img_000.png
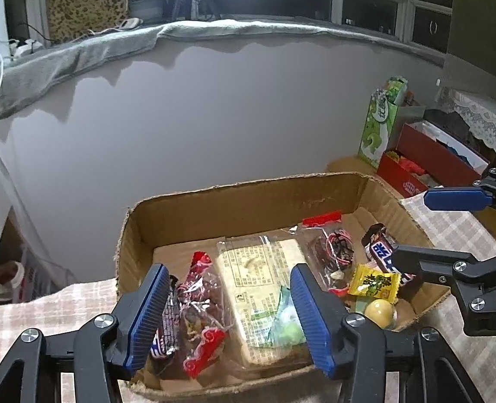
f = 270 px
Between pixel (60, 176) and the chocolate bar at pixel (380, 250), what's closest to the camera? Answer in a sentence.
When pixel (60, 176) and the chocolate bar at pixel (380, 250) are compared by distance to the camera, the closer is the chocolate bar at pixel (380, 250).
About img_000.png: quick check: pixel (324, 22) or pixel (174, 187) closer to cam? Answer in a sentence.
Of pixel (324, 22) and pixel (174, 187), the shallower in depth is pixel (174, 187).
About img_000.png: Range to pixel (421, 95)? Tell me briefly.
The z-distance from the camera to pixel (421, 95) is 0.877 meters.
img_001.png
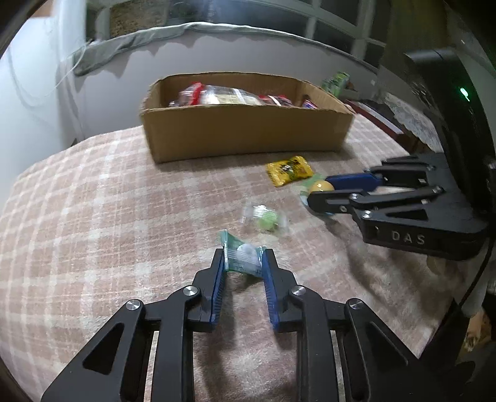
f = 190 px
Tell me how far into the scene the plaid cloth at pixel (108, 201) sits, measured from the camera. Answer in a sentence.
From where the picture was taken, the plaid cloth at pixel (108, 201) is about 0.152 meters away.
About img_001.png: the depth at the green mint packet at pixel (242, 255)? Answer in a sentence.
Looking through the camera, the green mint packet at pixel (242, 255) is about 0.121 meters away.
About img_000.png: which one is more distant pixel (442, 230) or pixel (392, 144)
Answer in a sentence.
Of the pair pixel (442, 230) and pixel (392, 144), the one farther out is pixel (392, 144).
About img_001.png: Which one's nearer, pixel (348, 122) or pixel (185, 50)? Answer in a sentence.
Of pixel (348, 122) and pixel (185, 50), the lower depth value goes to pixel (348, 122).
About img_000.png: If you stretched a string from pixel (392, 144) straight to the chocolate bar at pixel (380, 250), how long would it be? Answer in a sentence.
From pixel (392, 144) to the chocolate bar at pixel (380, 250) it is 0.697 meters.
